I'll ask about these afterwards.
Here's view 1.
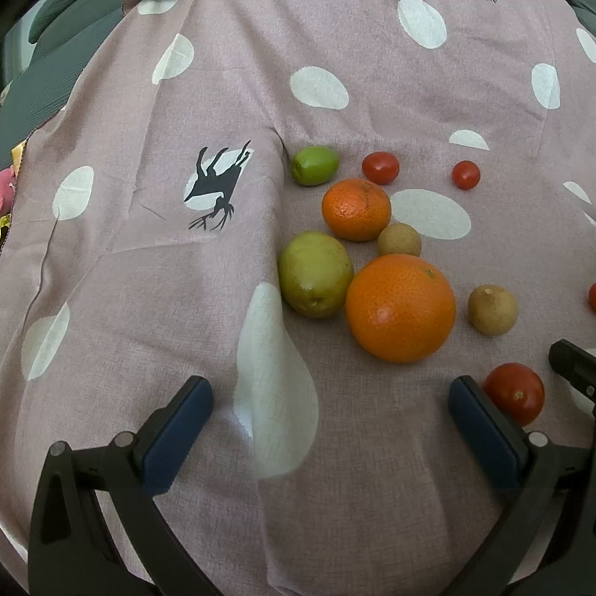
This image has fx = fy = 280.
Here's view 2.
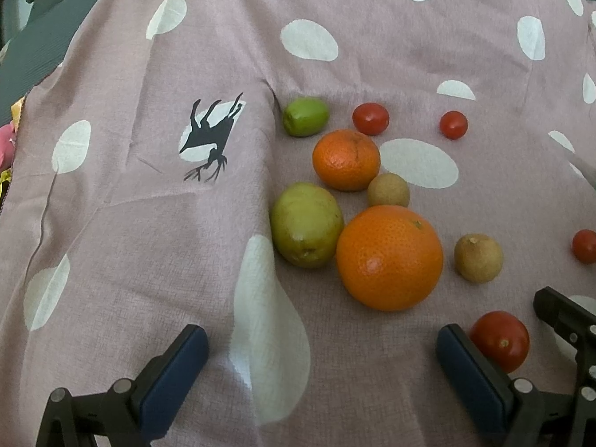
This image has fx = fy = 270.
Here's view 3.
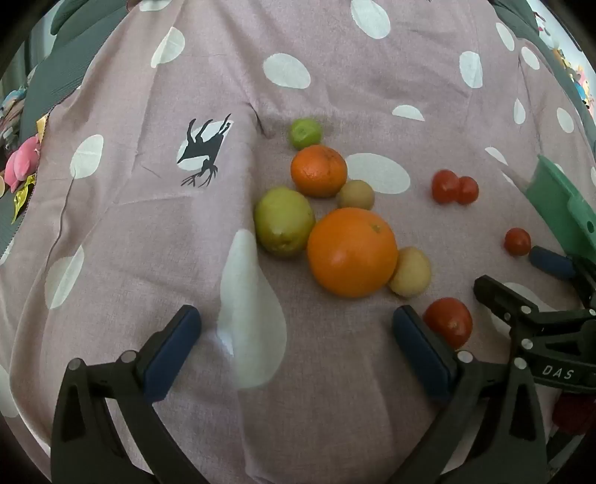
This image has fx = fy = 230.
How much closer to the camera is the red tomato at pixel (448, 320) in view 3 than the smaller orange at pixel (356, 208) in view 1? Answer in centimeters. 6.5 centimetres
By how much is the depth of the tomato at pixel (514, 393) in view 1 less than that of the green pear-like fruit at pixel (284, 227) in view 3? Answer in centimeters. 2.9 centimetres
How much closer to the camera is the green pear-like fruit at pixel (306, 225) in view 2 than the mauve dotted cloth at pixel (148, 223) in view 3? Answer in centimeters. 3.4 centimetres
